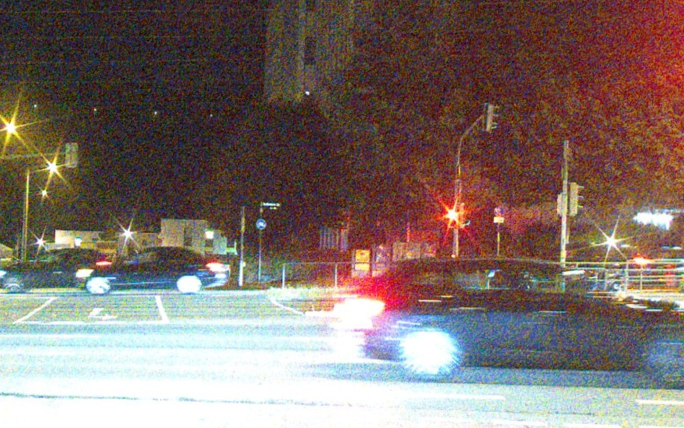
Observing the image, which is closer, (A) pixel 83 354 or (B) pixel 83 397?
(B) pixel 83 397

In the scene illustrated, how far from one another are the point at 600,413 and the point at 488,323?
99.5 inches

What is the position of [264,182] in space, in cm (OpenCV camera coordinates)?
(-374, -143, 5814)

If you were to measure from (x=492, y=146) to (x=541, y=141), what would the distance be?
9129 mm

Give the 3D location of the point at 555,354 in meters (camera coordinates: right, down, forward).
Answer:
(2.55, 1.62, 14.77)

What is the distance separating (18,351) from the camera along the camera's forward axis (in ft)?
56.1

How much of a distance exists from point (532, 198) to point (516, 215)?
158 inches

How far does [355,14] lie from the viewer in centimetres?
6399

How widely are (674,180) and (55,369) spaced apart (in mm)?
41978

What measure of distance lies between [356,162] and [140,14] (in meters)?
25.9

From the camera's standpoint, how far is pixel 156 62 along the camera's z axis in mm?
27445

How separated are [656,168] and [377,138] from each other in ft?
38.8

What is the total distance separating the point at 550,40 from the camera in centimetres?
5466

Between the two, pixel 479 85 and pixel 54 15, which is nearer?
pixel 54 15

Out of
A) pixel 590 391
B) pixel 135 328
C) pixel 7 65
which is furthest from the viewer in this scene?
pixel 7 65

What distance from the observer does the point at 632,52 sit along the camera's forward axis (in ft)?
176

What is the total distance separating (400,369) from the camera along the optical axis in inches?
580

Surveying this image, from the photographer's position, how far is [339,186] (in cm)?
5478

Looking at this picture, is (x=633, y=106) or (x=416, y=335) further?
(x=633, y=106)

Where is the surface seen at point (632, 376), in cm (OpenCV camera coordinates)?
(349, 187, 1486)

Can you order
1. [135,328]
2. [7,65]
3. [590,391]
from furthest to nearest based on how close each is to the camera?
[7,65], [135,328], [590,391]

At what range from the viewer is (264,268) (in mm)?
58733

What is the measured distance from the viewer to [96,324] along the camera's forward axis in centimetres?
2307
